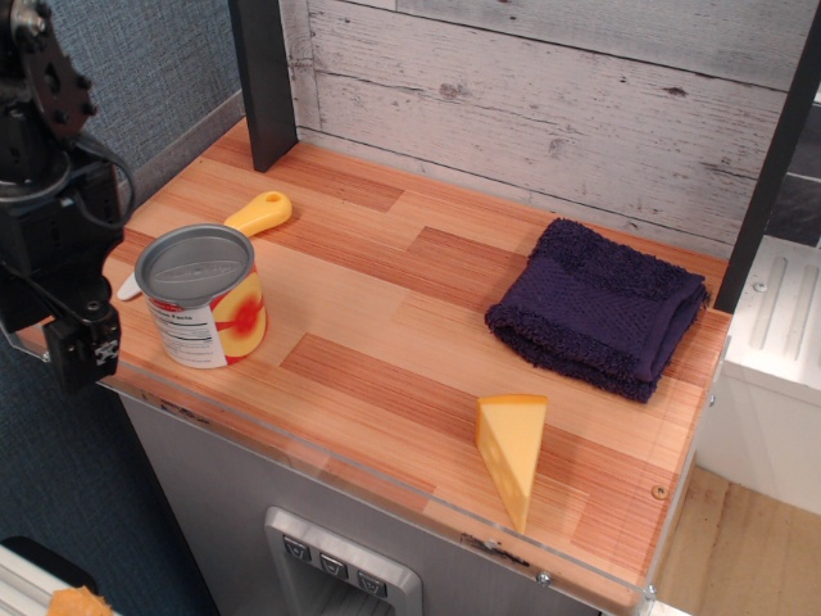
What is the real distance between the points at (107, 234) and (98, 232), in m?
0.005
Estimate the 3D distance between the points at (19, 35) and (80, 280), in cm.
10.8
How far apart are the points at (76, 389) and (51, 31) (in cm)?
15.7
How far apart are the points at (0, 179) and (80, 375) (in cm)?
9.4
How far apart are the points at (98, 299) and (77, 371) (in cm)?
4.1
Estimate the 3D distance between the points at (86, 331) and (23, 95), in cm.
10.0
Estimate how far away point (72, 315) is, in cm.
32.8
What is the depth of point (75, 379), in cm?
34.5
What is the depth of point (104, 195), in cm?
32.9
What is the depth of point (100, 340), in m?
0.328
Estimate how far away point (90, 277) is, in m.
0.329
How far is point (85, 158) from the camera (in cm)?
31.6
